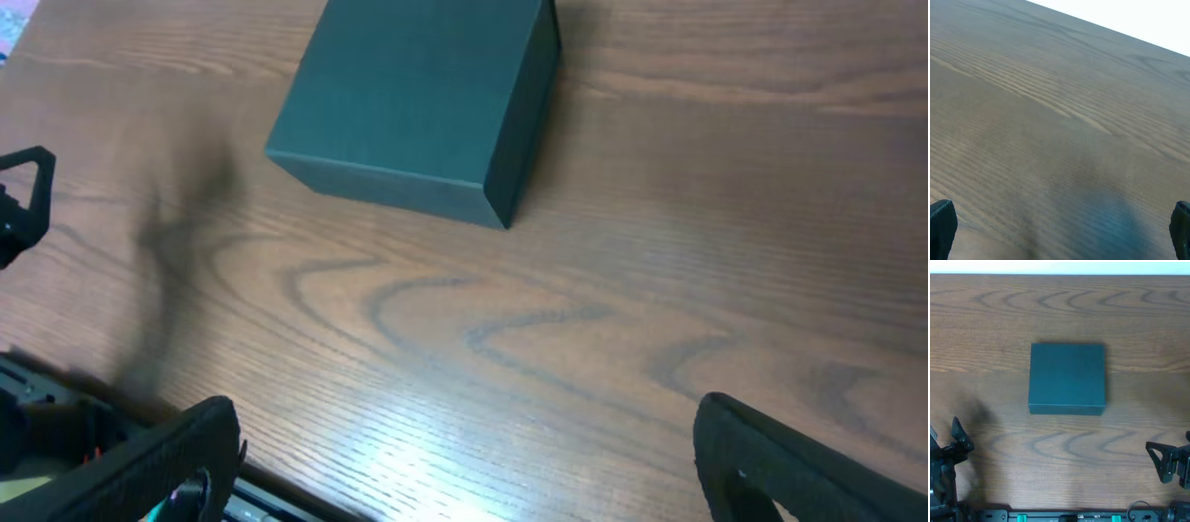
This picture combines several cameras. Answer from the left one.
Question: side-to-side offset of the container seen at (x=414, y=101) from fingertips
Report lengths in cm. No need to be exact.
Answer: 4 left

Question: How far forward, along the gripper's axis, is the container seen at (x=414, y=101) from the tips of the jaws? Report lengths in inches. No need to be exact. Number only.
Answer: 12

